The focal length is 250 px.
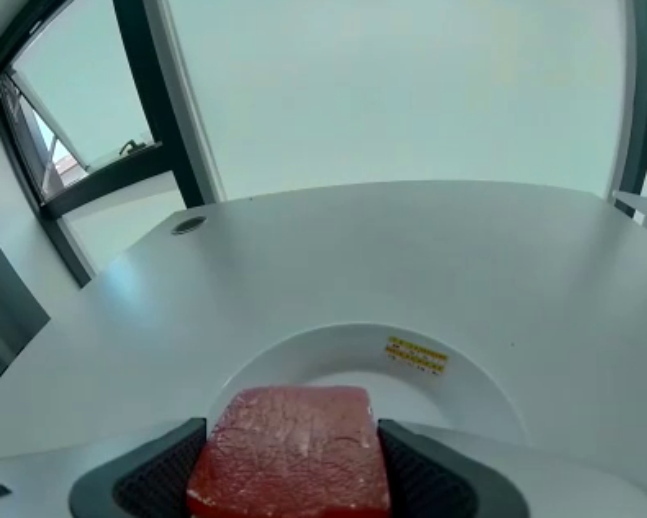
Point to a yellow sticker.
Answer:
(418, 351)

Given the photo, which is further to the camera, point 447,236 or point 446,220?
point 446,220

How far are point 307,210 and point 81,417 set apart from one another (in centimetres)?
33.6

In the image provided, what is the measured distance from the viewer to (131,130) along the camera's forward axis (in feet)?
2.647

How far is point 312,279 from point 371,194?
227mm

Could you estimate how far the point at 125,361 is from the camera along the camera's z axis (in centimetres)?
13.8

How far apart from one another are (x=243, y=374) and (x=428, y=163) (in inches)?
32.14

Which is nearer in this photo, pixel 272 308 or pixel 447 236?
pixel 272 308

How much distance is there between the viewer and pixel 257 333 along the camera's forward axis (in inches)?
6.22

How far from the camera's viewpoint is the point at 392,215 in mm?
305

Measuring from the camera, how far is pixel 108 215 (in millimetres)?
840

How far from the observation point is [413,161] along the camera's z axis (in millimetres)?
747

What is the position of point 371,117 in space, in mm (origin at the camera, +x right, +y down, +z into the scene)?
(143, -410, 687)

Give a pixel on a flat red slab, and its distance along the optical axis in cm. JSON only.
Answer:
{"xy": [295, 454], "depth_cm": 6.7}

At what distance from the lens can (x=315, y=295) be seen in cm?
18.7

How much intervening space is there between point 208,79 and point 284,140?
296mm

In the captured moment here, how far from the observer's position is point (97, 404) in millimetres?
105

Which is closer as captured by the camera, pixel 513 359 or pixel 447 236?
pixel 513 359

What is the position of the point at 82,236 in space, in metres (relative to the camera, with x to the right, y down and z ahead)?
(-1.174, -0.156, 0.895)
